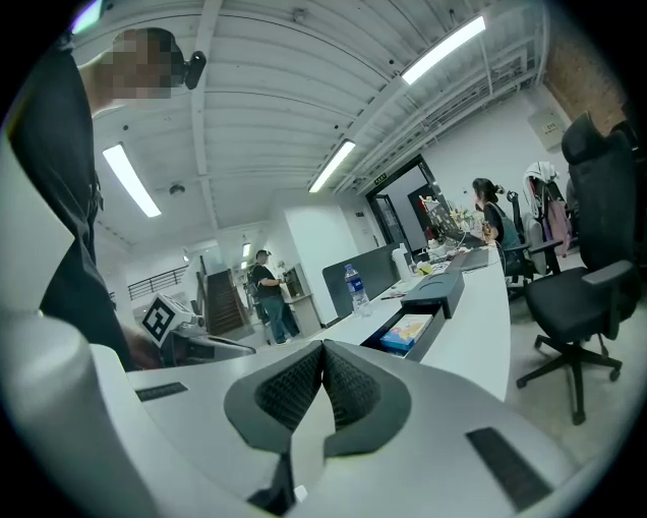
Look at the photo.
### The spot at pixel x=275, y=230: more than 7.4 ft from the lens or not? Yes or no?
yes

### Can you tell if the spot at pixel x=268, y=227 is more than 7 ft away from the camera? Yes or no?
yes

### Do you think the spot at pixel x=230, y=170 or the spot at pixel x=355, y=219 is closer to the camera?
the spot at pixel x=230, y=170

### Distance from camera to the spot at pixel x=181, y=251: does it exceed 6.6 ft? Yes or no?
yes

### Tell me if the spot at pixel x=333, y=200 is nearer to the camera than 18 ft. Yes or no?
yes

